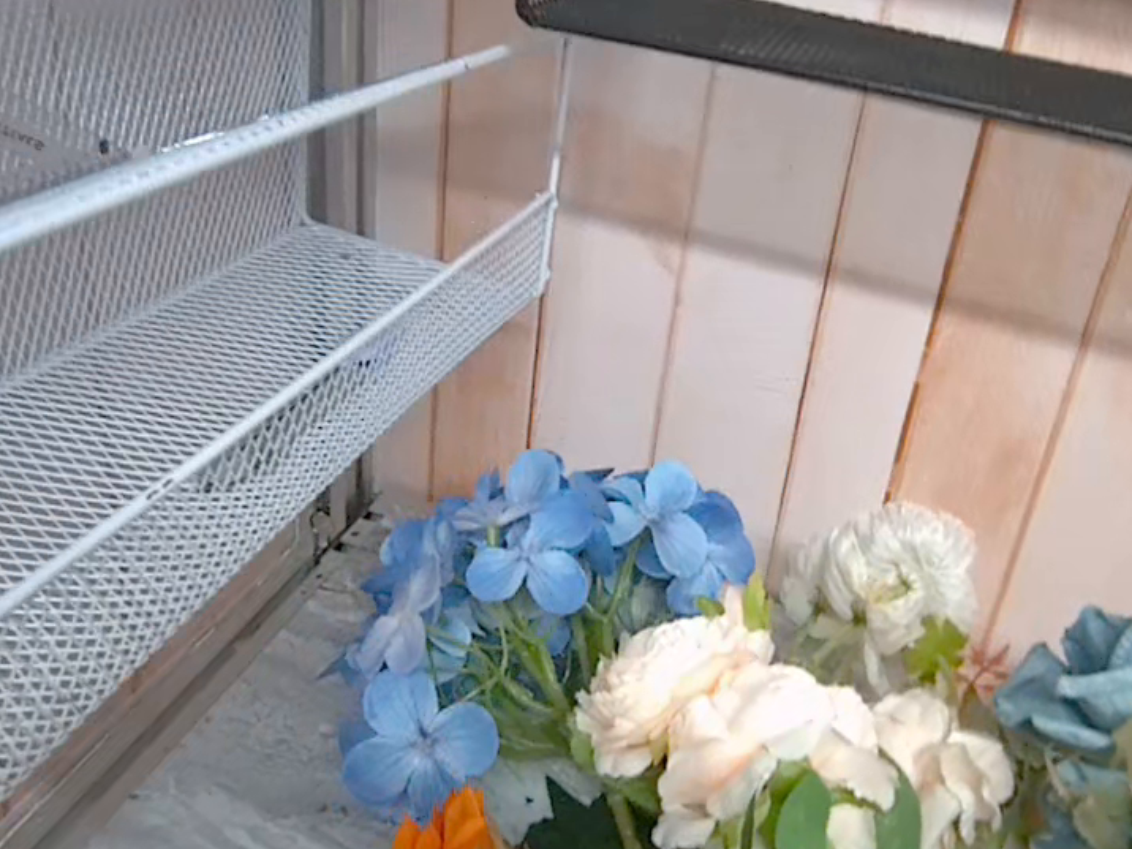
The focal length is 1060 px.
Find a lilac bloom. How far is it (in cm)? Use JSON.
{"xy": [426, 743], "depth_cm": 35.0}
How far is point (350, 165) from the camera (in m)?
0.493
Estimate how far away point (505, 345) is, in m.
0.547
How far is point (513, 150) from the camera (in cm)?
50.4
